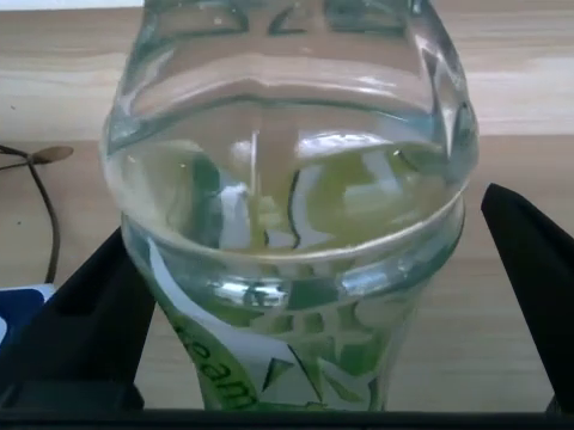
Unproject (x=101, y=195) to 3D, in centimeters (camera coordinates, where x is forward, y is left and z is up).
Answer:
(38.1, 17.8, 1.9)

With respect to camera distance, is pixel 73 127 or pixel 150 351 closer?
pixel 150 351

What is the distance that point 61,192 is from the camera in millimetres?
391

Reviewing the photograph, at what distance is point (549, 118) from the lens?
429 mm

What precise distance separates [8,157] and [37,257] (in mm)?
222

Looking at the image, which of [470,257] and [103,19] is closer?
[470,257]

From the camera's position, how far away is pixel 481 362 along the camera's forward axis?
0.693 ft

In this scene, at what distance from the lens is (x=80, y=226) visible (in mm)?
341

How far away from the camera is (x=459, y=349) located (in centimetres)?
21.9

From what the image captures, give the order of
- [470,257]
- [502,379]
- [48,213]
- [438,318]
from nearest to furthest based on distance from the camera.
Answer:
[502,379] → [438,318] → [470,257] → [48,213]

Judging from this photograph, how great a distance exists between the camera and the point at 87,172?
0.421 m

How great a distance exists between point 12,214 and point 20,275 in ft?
0.327

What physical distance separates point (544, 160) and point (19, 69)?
58.3cm

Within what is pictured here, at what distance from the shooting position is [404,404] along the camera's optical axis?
19.5 centimetres

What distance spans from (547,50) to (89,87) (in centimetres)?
49.9

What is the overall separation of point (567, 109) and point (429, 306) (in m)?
0.334

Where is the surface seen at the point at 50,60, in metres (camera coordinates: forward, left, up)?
(0.440, 0.261, 0.172)

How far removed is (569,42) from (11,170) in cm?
60.5

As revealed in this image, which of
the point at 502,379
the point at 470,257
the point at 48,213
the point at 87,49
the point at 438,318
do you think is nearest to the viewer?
the point at 502,379

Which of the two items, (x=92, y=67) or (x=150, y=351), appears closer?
(x=150, y=351)

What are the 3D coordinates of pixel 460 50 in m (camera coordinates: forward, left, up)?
(0.395, -0.181, 0.171)

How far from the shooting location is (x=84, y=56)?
434 millimetres

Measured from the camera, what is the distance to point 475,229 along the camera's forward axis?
0.302 metres
